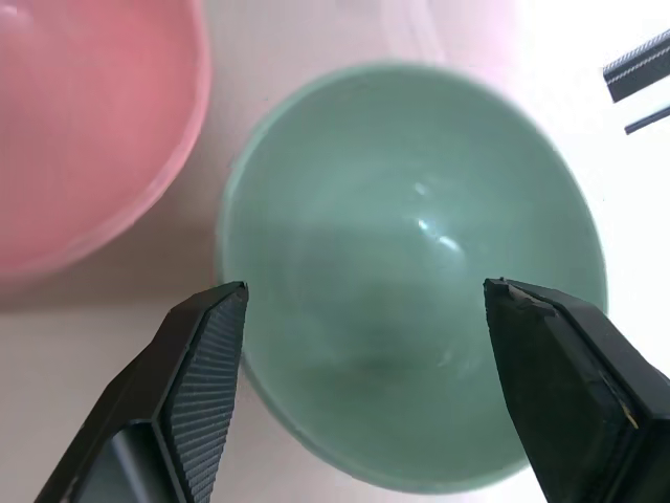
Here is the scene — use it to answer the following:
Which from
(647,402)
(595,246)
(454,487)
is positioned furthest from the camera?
(595,246)

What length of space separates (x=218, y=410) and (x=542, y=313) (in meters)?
0.063

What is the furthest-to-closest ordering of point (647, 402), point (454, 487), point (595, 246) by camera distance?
1. point (595, 246)
2. point (454, 487)
3. point (647, 402)

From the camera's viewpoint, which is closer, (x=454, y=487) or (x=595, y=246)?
(x=454, y=487)

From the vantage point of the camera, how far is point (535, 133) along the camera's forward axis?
0.503ft

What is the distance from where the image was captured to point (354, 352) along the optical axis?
6.08 inches

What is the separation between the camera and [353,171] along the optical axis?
16.1 centimetres

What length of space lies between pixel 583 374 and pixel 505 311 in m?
0.030

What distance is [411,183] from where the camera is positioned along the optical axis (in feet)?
0.562

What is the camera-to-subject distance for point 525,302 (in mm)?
83

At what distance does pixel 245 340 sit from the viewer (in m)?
0.110

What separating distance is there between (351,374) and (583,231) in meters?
0.101

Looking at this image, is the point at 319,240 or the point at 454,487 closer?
the point at 454,487

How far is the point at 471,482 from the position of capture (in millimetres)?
105

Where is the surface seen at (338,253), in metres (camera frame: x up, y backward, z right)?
(-0.001, -0.161, 0.004)

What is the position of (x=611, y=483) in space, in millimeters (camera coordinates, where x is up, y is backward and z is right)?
(-35, -62, 43)

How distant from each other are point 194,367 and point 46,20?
145 millimetres

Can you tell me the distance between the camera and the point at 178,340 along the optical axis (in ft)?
0.227

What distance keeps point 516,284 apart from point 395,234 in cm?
8.1

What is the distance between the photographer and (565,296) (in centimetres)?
8.3

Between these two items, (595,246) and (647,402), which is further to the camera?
(595,246)

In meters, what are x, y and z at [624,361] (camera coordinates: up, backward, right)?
(-0.017, -0.063, 0.046)

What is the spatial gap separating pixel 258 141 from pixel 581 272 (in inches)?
4.94
